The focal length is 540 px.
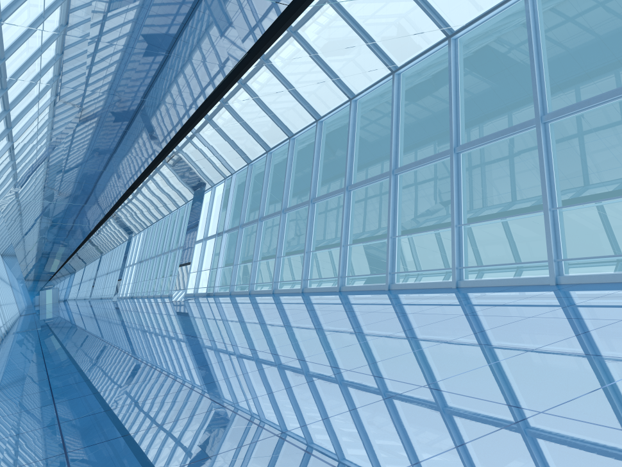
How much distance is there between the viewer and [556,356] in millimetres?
4010

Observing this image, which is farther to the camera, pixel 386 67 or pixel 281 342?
pixel 386 67

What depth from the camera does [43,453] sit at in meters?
3.94

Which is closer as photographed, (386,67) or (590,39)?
(386,67)

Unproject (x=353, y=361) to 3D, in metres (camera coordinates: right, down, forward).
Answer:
(0.35, 1.01, 5.06)

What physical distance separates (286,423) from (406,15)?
5.95m

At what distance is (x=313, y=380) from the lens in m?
4.64

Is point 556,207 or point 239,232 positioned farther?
point 239,232

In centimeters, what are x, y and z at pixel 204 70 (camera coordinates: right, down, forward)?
(-154, -228, 757)

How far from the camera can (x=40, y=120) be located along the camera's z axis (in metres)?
10.0

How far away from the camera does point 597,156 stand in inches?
2058

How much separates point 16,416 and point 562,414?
174 inches

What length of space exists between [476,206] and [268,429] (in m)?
45.9

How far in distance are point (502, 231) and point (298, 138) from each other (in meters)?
19.7

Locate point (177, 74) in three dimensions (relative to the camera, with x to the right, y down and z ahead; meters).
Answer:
(-1.97, -2.27, 7.70)

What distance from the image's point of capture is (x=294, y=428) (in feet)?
11.5

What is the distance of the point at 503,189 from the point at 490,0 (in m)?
42.8

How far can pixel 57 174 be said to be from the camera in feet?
48.0

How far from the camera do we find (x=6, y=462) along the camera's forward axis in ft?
12.7

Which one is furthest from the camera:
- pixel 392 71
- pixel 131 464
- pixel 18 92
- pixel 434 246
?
pixel 434 246

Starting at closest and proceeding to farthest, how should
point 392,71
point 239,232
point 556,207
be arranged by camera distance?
point 556,207
point 392,71
point 239,232

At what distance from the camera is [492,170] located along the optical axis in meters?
48.6

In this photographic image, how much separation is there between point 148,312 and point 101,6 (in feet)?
45.0
